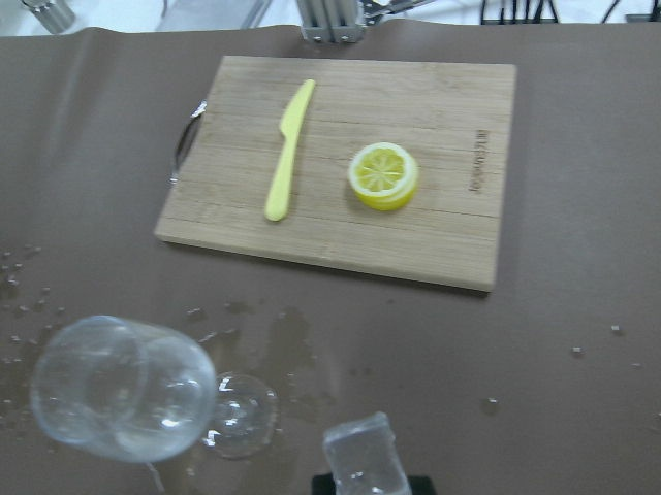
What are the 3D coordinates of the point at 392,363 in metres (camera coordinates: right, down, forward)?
(0.051, 0.099, 0.401)

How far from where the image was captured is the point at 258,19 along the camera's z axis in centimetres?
75.7

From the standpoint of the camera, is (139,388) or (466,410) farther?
(466,410)

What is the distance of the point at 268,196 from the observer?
0.47 meters

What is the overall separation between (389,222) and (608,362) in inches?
8.16

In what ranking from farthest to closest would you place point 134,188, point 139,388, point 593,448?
1. point 134,188
2. point 593,448
3. point 139,388

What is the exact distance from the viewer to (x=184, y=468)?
401mm

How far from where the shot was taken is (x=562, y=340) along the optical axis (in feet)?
1.25

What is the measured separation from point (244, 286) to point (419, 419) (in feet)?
0.66

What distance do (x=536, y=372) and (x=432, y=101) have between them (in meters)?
0.27

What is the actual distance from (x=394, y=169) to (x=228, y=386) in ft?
0.80

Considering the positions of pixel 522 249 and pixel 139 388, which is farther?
pixel 522 249

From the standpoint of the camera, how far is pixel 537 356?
38.0 cm

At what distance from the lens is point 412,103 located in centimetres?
48.6

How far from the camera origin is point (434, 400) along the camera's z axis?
382 mm

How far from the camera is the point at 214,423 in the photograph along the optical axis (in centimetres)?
41.1

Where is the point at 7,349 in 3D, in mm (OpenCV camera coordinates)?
(-330, 105, 484)

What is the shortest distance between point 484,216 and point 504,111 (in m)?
0.12

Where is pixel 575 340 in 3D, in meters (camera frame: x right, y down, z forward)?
(0.193, 0.075, 0.378)

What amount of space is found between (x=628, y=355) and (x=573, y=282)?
0.223 feet

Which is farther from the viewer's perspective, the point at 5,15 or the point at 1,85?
the point at 5,15

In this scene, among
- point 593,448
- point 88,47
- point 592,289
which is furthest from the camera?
point 88,47

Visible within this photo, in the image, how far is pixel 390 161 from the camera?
43.9 centimetres
